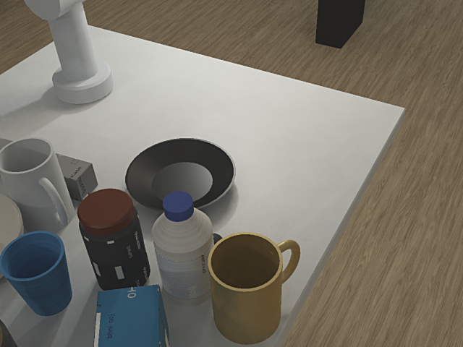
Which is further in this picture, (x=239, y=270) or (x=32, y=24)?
(x=32, y=24)

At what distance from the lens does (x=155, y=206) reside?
2.263 feet

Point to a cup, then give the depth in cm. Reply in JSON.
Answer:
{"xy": [34, 262], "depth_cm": 60.2}

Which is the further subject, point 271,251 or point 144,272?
point 144,272

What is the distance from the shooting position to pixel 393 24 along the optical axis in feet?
7.794

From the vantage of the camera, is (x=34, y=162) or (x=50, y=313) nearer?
(x=50, y=313)

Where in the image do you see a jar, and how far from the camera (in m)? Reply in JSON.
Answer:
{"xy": [113, 239], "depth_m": 0.543}

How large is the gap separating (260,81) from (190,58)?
0.151 m

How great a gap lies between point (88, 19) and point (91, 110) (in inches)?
71.45

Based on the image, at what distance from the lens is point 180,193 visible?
53.9 cm

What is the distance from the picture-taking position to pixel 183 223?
0.531 m

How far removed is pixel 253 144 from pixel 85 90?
0.298 m

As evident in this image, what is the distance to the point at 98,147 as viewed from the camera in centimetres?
81.3

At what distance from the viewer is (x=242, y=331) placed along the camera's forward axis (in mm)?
543

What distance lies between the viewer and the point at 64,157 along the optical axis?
0.733 metres

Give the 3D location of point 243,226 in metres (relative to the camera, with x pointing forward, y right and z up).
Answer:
(0.682, 0.015, -0.068)

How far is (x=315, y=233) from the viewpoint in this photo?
26.35 inches

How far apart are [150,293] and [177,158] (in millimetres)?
292

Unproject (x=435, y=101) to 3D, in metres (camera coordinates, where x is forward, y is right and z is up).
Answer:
(1.937, 0.736, 0.260)
